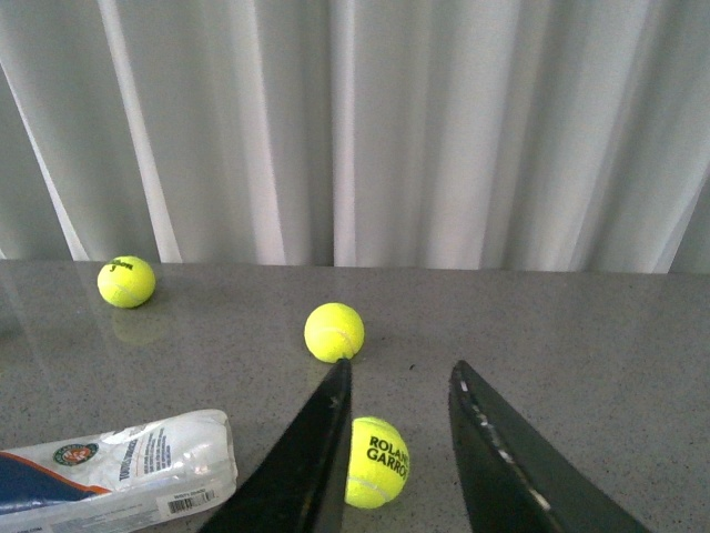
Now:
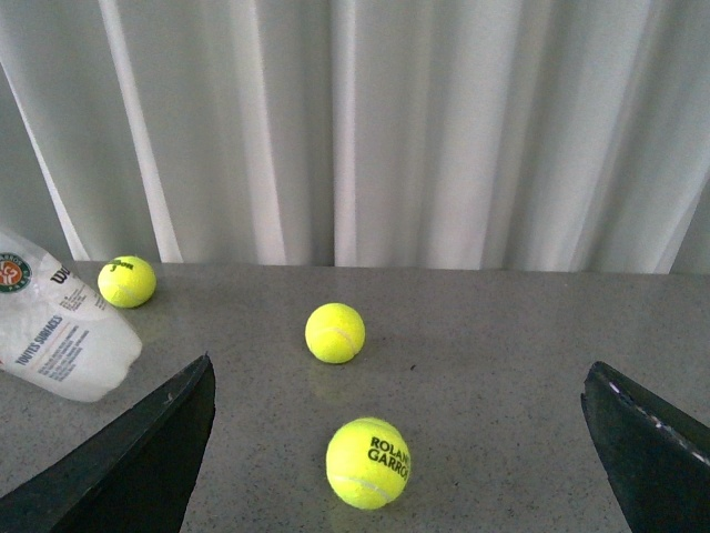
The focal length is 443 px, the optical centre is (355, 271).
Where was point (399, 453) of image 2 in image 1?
[398, 452]
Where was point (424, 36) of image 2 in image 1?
[423, 36]
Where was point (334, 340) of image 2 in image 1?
[333, 339]
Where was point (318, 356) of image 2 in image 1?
[318, 356]
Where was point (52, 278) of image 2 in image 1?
moved
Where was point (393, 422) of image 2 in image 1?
[392, 422]
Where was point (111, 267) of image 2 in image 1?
[110, 267]
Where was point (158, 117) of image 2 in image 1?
[157, 117]
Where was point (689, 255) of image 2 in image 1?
[688, 255]
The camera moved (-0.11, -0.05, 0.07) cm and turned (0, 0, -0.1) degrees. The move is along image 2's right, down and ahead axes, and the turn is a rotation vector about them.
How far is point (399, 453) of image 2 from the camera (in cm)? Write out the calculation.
Same point in image 1: (398, 452)
Lens distortion: small
With the camera's turn undone = (398, 452) rotated by (0, 0, 0.1) degrees = (398, 452)
Disparity in x = 398 - 399 = -1 px, too small to triangulate
Depth by eye ~ 34.4 cm
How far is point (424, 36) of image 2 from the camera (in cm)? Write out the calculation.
Same point in image 1: (423, 36)
Lens distortion: small
With the camera's turn undone = (423, 36) rotated by (0, 0, 0.1) degrees = (423, 36)
Disparity in x = 423 - 424 = -1 px, too small to triangulate
Depth by eye ~ 55.6 cm
